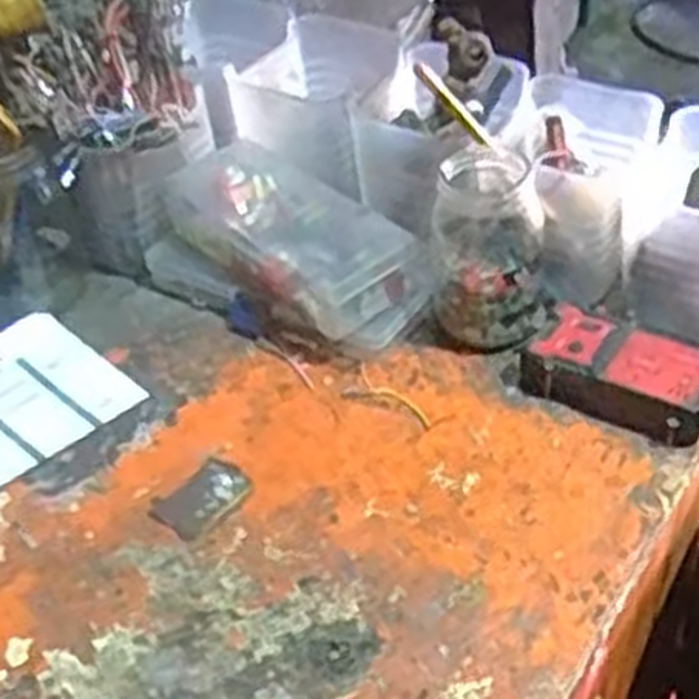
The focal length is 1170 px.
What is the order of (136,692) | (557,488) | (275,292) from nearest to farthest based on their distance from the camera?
1. (136,692)
2. (557,488)
3. (275,292)

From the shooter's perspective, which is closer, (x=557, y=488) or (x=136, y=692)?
(x=136, y=692)

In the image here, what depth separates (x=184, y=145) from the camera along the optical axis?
2.411 ft

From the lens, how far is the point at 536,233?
64.5 cm

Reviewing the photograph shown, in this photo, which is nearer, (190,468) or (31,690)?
(31,690)

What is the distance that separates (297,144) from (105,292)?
0.151m

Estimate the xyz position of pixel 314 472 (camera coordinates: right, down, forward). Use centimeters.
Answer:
(-1.8, 6.6, 62.6)

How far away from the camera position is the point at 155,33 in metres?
0.756

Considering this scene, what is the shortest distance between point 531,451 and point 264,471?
0.143 meters

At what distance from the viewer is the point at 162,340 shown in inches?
28.21

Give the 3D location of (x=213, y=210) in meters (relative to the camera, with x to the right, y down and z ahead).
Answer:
(-0.083, -0.086, 0.748)

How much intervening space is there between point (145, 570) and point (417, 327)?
0.713 feet

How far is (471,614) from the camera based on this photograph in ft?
1.776

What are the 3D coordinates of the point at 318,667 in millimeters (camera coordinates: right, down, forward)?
(-14, 144, 531)

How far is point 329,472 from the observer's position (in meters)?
0.623

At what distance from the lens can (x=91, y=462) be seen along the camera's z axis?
2.108ft

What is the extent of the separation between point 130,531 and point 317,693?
141 mm

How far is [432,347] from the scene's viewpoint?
2.240ft

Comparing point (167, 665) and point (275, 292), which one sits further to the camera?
point (275, 292)

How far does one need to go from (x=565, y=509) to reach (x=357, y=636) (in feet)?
0.411

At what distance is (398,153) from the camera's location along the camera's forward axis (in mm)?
724

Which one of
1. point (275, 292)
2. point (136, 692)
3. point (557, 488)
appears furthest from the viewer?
point (275, 292)

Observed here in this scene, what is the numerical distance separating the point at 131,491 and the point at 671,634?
1.208 ft
